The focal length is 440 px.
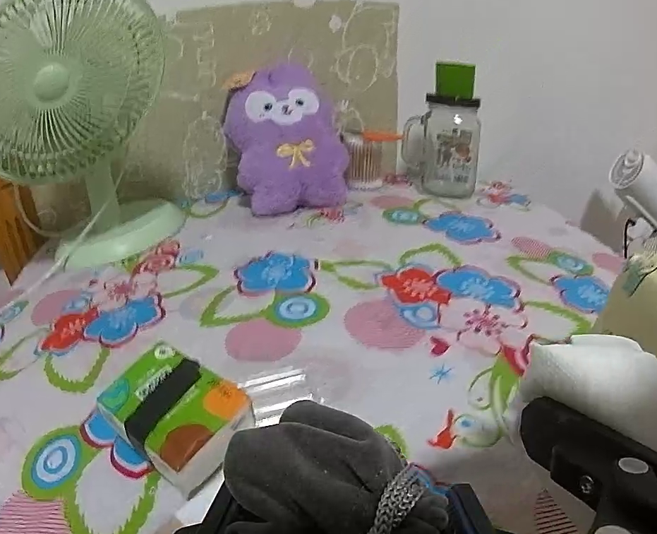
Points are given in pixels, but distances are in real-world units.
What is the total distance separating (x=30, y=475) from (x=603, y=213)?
1034 mm

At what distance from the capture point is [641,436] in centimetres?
8.0

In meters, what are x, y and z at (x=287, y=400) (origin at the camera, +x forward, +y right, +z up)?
(0.239, -0.024, -0.076)

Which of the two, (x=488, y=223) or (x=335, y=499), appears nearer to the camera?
(x=335, y=499)

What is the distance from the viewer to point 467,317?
310 millimetres

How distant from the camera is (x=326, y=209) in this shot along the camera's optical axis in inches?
20.66

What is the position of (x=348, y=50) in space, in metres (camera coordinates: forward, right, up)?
(0.585, 0.025, 0.323)

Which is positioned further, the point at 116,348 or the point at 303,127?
the point at 303,127

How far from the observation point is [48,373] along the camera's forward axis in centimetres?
27.4

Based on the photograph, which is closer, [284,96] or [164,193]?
[284,96]

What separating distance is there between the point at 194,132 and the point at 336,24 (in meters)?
0.252

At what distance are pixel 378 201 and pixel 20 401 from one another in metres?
0.450

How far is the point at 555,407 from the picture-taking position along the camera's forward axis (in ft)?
0.319

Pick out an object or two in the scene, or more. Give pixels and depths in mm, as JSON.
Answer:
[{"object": "flowered tablecloth", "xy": [268, 335], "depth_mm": 299}]

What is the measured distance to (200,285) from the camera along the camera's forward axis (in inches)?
14.75

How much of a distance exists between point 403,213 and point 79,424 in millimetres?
402

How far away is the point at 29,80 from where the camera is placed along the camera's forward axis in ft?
0.973

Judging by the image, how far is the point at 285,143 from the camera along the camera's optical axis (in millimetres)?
500
